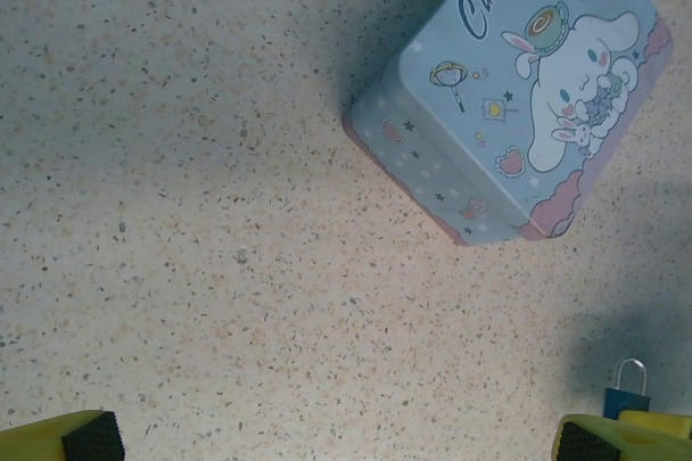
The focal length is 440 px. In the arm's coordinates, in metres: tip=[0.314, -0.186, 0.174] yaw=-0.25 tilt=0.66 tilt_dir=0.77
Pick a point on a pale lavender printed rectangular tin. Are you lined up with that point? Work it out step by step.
Pale lavender printed rectangular tin: at (499, 116)
Where the gripper would land, going straight down: (223, 356)
Error right in the image ≈ 0.123 m
Error up in the image ≈ 0.124 m
Image right, in the arm's axes = (cos(yaw), sin(yaw)) = (cos(-0.25), sin(-0.25)) = (0.969, -0.247)
Image up, in the arm's axes = (-sin(yaw), cos(yaw)) = (0.247, 0.969)
Move = error right · image right + error up · image up = 0.123 · (0.969, -0.247) + 0.124 · (0.247, 0.969) = (0.150, 0.090) m
Goal = tip + move = (0.314, -0.186) + (0.150, 0.090) = (0.464, -0.096) m
Length of the move = √(0.150² + 0.090²) = 0.175 m
Lined up (within 0.02 m)? 0.175 ≥ 0.02, so no
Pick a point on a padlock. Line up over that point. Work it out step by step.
Padlock: at (617, 401)
Where the gripper would land, going straight down: (223, 356)
Error right in the image ≈ 0.252 m
Error up in the image ≈ -0.034 m
Image right, in the arm's axes = (cos(yaw), sin(yaw)) = (cos(-0.25), sin(-0.25)) = (0.969, -0.247)
Image up, in the arm's axes = (-sin(yaw), cos(yaw)) = (0.247, 0.969)
Move = error right · image right + error up · image up = 0.252 · (0.969, -0.247) + (-0.034) · (0.247, 0.969) = (0.236, -0.095) m
Goal = tip + move = (0.314, -0.186) + (0.236, -0.095) = (0.550, -0.281) m
Length of the move = √(0.236² + (-0.095)²) = 0.254 m
Lined up before the move (within 0.02 m)? 0.254 ≥ 0.02, so no
